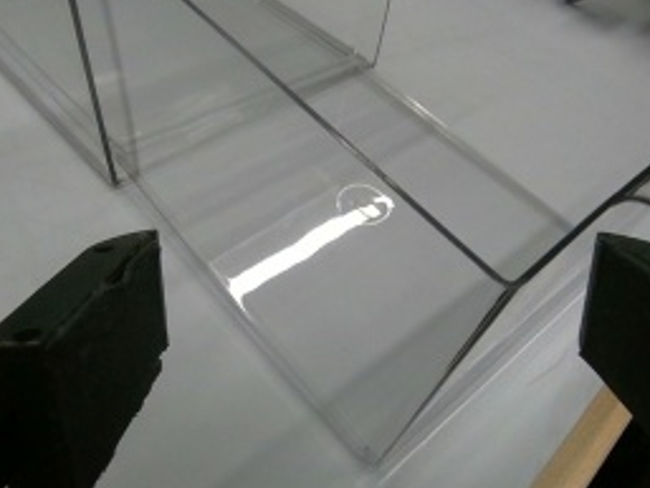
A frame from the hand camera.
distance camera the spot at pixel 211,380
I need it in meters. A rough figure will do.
0.17 m
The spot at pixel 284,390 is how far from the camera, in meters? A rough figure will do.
0.17 m
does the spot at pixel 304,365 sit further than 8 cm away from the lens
yes
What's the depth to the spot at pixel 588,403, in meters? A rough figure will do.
0.18 m
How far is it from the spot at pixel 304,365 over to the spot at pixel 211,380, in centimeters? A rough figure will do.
3 cm
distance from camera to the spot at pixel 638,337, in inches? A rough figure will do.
3 in
